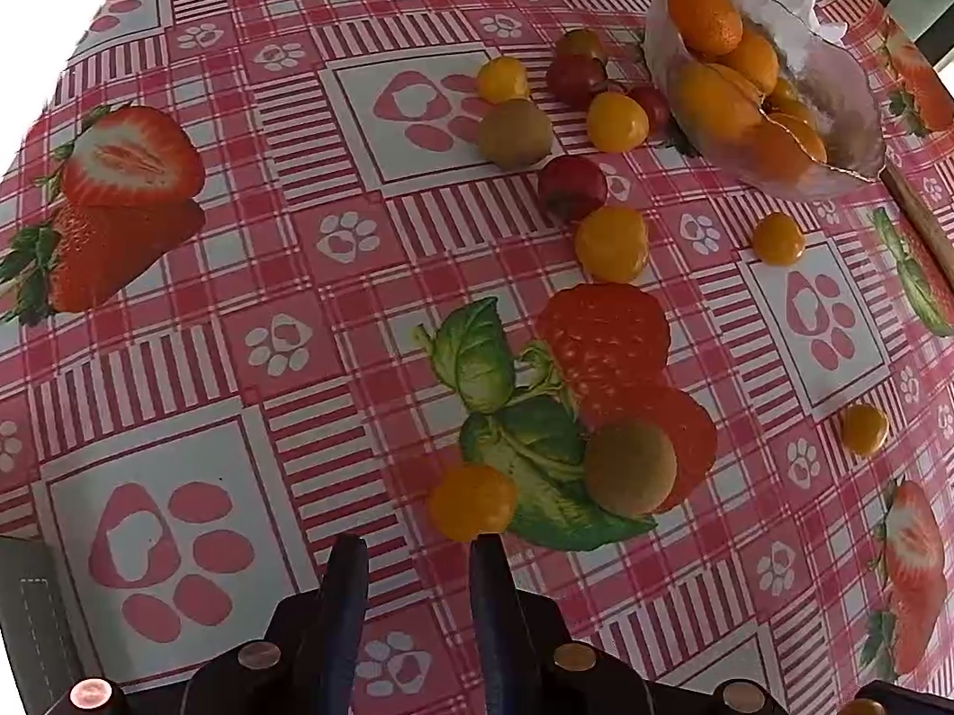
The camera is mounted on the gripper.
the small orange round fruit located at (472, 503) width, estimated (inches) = 0.9
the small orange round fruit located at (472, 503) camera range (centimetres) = 13.4
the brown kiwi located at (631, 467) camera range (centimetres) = 13.6
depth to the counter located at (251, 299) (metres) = 0.155
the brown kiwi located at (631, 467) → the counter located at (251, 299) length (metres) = 0.115
